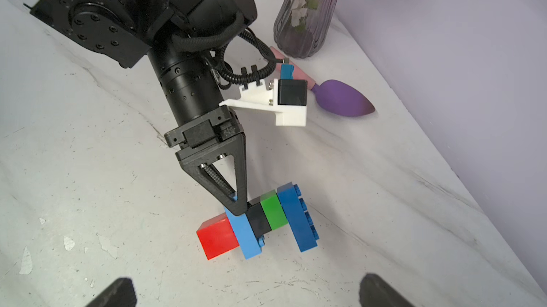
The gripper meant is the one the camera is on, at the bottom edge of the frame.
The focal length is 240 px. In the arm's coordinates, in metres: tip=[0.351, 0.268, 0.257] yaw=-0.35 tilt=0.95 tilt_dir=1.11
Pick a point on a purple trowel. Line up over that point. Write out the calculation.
Purple trowel: pixel (339, 98)
Where the gripper would land: (216, 287)
Gap right in the image ≈ 0.199 m
Gap up in the image ≈ 0.285 m
Image right, in the arm's axes = (cos(yaw), sin(yaw)) = (cos(-0.35), sin(-0.35)) = (0.939, -0.343)
Image up, in the arm's axes = (-sin(yaw), cos(yaw)) = (0.343, 0.939)
Move = gap right · image right + gap up · image up = 0.199 · (0.939, -0.343) + 0.285 · (0.343, 0.939) = (0.285, 0.199) m
New position = tip + move = (0.351, 0.268) + (0.285, 0.199) = (0.636, 0.467) m
Distance to move = √(0.285² + 0.199²) = 0.348 m
Already lined up (within 0.02 m)? 0.348 ≥ 0.02, so no
